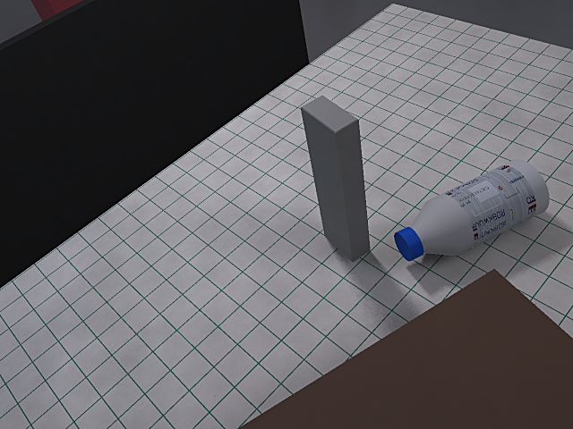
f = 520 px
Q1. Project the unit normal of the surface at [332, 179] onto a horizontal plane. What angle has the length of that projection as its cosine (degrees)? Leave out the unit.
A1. 0

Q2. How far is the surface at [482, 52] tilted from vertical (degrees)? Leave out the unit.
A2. 90

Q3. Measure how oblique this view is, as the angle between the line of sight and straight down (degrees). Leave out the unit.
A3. 43

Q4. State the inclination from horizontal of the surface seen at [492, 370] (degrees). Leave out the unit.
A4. 0

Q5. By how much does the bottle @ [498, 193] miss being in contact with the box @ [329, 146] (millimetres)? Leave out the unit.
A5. 25

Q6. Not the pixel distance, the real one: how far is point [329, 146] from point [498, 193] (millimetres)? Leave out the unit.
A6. 173

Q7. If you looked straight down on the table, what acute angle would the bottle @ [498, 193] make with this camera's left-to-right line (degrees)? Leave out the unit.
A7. 24

